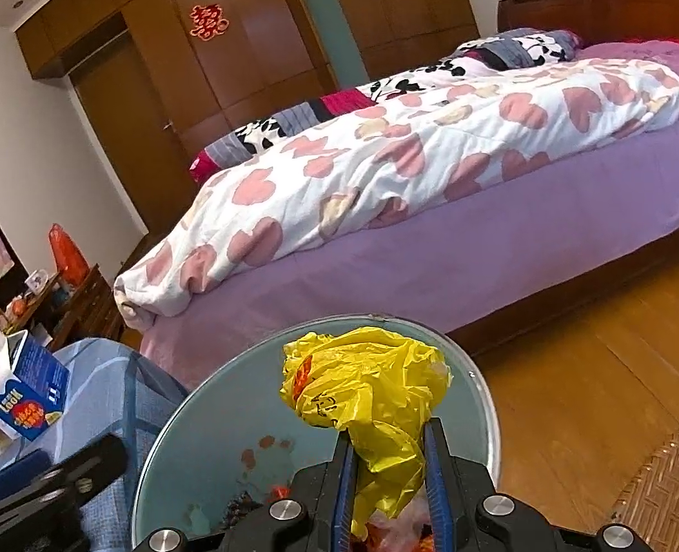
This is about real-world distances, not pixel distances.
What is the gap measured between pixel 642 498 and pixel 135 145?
426.3cm

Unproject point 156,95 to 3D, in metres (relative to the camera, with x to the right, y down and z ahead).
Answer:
(-1.771, -1.773, 3.257)

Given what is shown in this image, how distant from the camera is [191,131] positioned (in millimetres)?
3053

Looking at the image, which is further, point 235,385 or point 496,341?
point 496,341

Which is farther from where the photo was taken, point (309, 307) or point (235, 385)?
point (309, 307)

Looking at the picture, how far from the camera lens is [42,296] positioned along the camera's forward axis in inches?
59.73

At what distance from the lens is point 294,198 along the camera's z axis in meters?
0.731

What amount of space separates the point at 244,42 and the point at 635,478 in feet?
11.241

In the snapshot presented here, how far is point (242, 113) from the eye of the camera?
3.049 meters

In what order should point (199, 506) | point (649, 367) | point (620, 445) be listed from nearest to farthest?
point (199, 506) < point (620, 445) < point (649, 367)

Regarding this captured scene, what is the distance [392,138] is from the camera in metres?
0.771

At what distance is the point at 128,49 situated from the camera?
9.825ft

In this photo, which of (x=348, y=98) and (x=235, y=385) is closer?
(x=235, y=385)

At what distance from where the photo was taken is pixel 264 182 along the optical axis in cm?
79.0

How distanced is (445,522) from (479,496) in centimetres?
1.2

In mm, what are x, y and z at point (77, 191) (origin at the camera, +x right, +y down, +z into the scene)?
(-2289, -810, 2875)

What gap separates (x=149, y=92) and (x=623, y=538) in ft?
13.591

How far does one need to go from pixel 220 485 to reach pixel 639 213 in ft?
3.501

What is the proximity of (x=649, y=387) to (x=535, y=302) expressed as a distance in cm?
36.0

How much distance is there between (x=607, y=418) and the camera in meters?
0.659

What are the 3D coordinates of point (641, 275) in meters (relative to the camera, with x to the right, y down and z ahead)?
(0.890, -0.037, 0.939)

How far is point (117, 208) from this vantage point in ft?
11.571

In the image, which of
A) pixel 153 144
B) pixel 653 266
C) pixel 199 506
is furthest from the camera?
pixel 153 144
